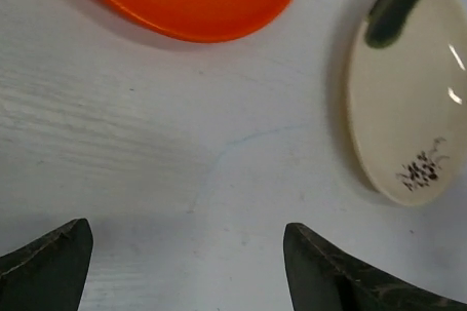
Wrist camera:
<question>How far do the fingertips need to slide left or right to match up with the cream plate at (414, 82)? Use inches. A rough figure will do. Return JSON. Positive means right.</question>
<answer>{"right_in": 6}</answer>
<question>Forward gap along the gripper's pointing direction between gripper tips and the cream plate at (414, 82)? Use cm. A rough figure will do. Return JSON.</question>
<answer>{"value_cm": 16}</answer>
